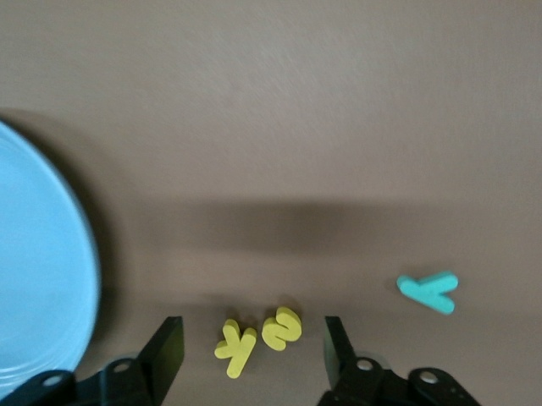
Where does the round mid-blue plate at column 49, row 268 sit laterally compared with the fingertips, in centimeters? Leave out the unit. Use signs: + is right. -12.8
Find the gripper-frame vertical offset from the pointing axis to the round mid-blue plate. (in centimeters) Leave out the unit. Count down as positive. -2.1
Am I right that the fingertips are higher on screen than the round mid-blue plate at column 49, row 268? no
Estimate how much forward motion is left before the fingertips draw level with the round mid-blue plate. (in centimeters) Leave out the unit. 3.8
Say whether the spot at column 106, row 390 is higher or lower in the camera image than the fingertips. lower
